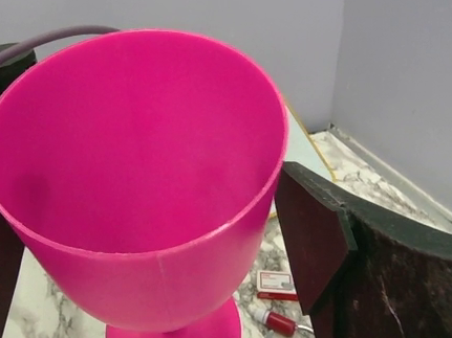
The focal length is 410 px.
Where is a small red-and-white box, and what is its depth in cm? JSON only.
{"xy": [273, 284], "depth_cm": 58.0}
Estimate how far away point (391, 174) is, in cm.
79.0
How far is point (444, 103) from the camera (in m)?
0.666
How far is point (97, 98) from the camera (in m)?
0.158
